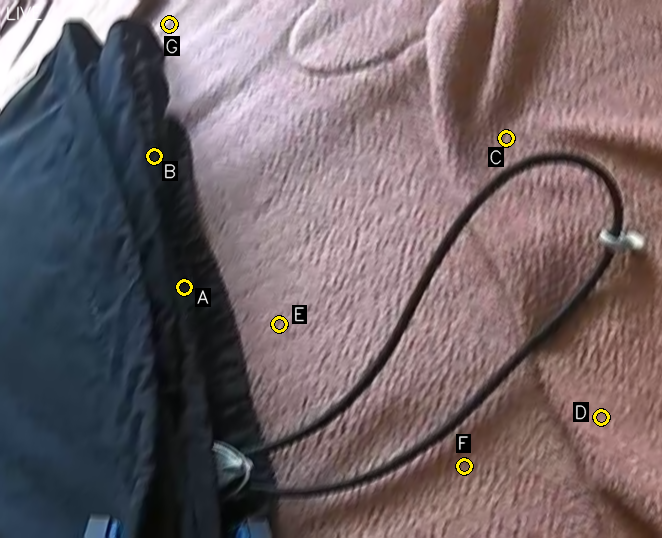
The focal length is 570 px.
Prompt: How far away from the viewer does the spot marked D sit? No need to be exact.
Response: Looks like 12 cm.

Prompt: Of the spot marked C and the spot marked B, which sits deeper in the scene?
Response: The spot marked B is deeper.

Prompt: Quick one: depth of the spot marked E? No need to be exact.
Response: It's roughly 17 cm from the lens.

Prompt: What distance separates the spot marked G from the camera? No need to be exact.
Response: I'd say 25 cm.

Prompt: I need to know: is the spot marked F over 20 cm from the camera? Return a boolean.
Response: false

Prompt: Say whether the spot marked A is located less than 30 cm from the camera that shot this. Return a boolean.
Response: true

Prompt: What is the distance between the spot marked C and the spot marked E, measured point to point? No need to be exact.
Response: That's roughly 8 cm.

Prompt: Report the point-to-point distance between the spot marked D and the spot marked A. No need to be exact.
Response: Somewhere around 11 cm.

